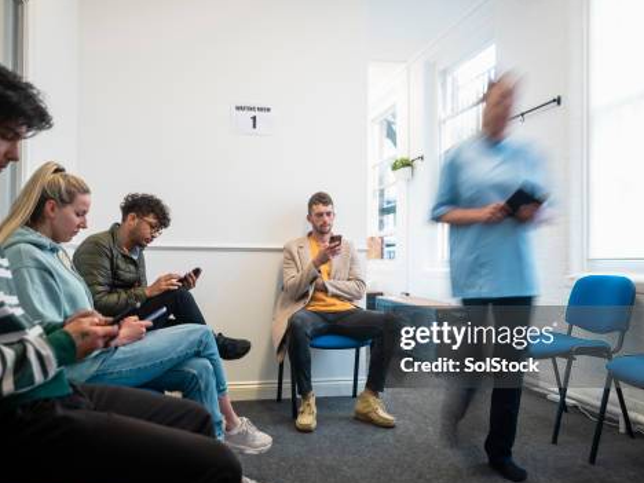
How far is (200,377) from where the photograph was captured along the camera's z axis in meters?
1.61

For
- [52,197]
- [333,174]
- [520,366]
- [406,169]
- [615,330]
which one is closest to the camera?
[52,197]

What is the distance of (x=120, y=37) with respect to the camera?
293 centimetres

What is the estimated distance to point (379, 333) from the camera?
2741 mm

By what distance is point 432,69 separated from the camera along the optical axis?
16.6ft

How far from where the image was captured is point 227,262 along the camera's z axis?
3052 mm

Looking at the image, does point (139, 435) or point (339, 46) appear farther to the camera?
point (339, 46)

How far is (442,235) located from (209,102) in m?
2.86

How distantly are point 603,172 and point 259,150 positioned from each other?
213 cm

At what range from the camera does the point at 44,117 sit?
3.06 feet

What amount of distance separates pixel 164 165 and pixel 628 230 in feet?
9.10

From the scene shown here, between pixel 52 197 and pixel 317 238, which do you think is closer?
pixel 52 197

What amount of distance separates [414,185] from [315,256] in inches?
109

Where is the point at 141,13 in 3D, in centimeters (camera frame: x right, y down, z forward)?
(-109, -138, 297)

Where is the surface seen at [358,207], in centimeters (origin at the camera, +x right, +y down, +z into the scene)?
(24, -22, 322)

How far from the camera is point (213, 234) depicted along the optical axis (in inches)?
120

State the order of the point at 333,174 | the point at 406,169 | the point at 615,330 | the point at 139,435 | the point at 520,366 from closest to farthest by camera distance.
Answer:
the point at 139,435 → the point at 520,366 → the point at 615,330 → the point at 333,174 → the point at 406,169

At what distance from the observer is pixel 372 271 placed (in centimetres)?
656

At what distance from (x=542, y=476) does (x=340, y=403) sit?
129 centimetres

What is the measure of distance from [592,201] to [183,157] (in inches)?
101

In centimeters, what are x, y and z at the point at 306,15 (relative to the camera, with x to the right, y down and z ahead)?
(-10, -145, 318)

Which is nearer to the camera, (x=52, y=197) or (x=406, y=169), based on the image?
(x=52, y=197)

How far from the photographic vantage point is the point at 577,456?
2.21 metres
